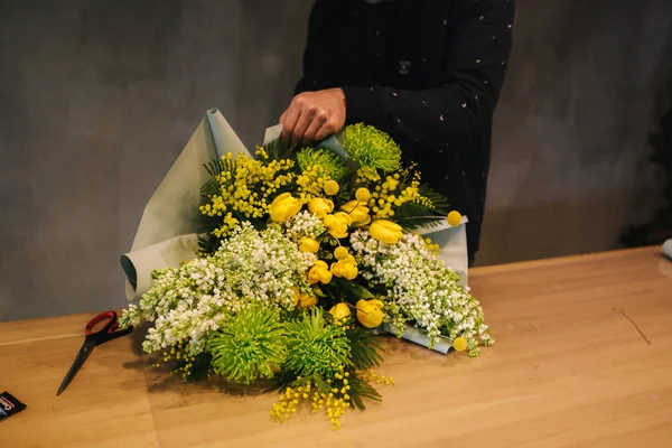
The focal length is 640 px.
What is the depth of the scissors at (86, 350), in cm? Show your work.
Edge pixels: (56, 394), (132, 327)
True size across the line of sight ≈ 16.4 cm
Size in the image = √((132 - 56)² + (394 - 327)²) = 101 px
Depth = focal length · true size / size in the image = 640 · 16.4 / 101 = 103.9 cm
